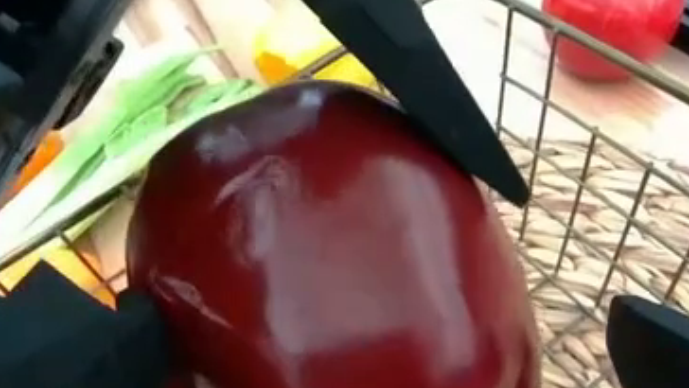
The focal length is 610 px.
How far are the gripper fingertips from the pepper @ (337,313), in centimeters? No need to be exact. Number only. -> 2
